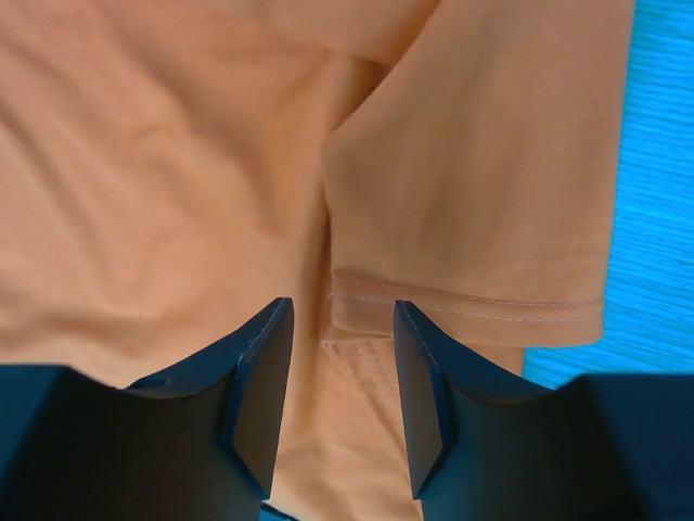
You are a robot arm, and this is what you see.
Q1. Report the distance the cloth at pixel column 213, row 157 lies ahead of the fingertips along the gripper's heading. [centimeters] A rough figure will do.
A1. Around 7 centimeters.

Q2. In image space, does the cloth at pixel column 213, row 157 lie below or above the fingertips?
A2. Above.

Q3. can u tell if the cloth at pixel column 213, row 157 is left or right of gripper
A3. Left.

